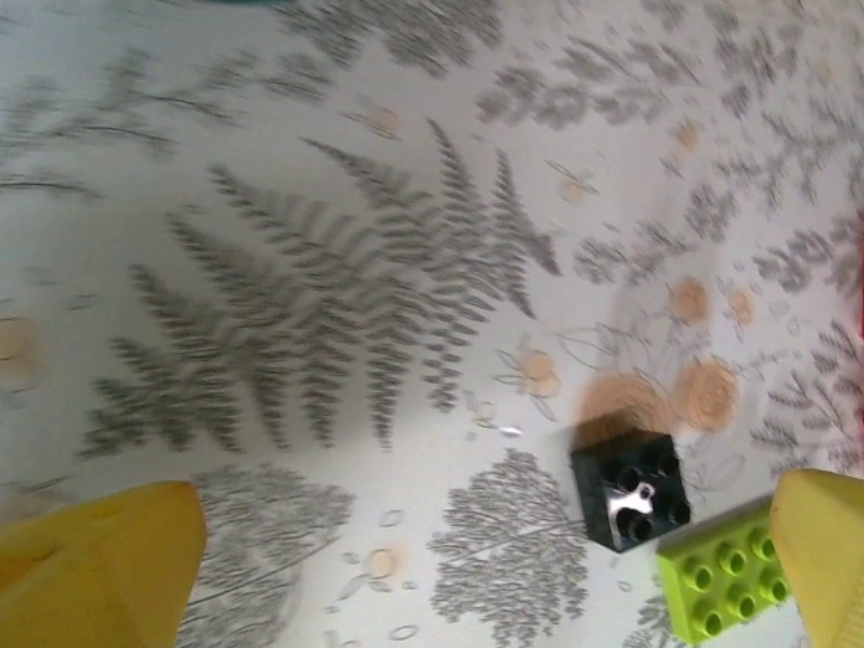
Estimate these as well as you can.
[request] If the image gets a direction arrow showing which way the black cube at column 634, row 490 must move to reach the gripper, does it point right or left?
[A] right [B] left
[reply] [B] left
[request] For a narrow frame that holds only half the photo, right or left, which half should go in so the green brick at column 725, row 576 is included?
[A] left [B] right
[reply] [B] right
